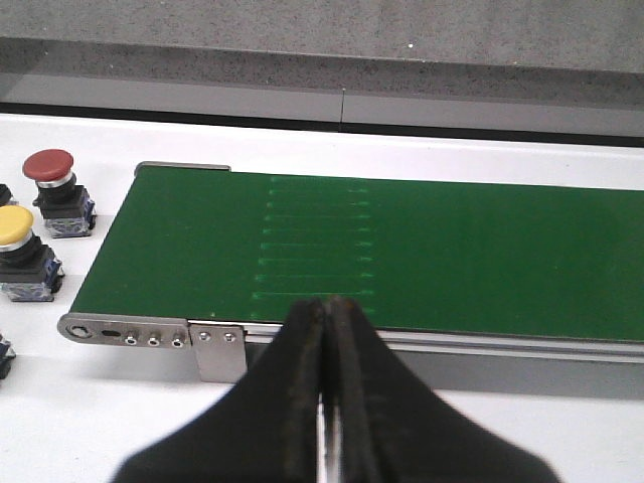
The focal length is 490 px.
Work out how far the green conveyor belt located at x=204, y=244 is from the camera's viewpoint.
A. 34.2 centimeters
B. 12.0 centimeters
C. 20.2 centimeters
A
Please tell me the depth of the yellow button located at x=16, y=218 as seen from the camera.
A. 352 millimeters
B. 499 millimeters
A
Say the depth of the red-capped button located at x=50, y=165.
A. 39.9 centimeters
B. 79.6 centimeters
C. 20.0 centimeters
A
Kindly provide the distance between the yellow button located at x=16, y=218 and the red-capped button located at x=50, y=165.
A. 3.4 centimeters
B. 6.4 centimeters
B
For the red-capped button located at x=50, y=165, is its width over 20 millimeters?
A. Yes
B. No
A
